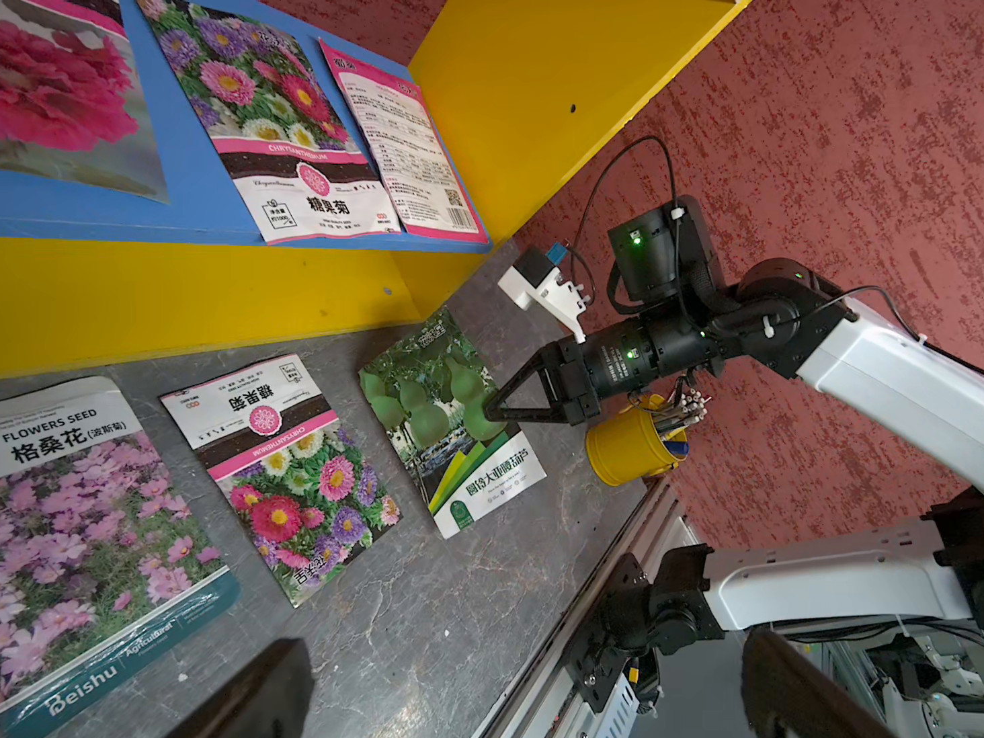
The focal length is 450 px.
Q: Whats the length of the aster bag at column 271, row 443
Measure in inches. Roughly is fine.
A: around 7 in
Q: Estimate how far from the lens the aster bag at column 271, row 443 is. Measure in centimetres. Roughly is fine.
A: around 37 cm
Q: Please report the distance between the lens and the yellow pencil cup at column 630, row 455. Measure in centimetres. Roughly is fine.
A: around 64 cm
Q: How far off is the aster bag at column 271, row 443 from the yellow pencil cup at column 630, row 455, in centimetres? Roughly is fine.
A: around 45 cm
